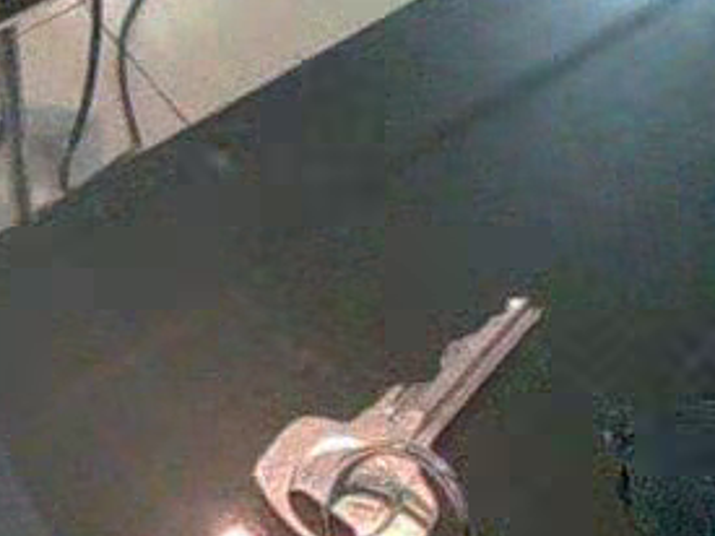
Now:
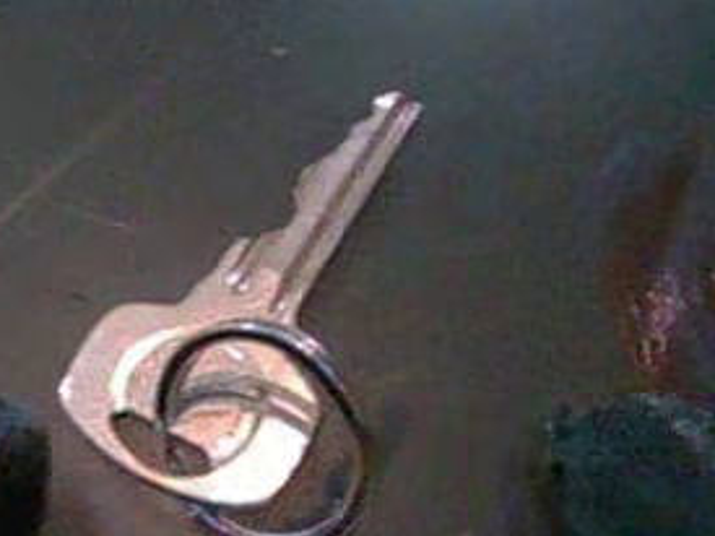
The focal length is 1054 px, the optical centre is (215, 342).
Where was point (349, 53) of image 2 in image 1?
[491, 241]
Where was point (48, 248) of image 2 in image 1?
[237, 355]
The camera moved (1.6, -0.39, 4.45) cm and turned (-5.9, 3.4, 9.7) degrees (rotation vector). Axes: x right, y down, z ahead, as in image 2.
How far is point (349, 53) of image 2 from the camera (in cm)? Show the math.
Same point in image 1: (491, 241)
Lens distortion: small
With the camera's turn undone = (491, 241) rotated by (5.9, -3.4, -9.7) degrees = (399, 92)
Disparity in x = 399 − 349 = 50 px
Pixels from centre = 399 − 215 = 184 px
Depth = (focal length × move right − pixels from centre × move ahead) / disparity = (1054 × 1.6 − 184 × 4.45) / 50 = (1686.4 − 818.8) / 50 = 867.6 / 50 = 17.4 cm
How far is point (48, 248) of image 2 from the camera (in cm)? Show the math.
Same point in image 1: (237, 355)
Lens distortion: small
With the camera's turn undone = (237, 355) rotated by (5.9, -3.4, -9.7) degrees = (167, 248)
Disparity in x = 167 − 48 = 119 px
Pixels from centre = 167 − 215 = -48 px
Depth = (focal length × move right − pixels from centre × move ahead) / disparity = (1054 × 1.6 − (-48) × 4.45) / 119 = (1686.4 − (-213.6)) / 119 = 1900 / 119 = 16.0 cm
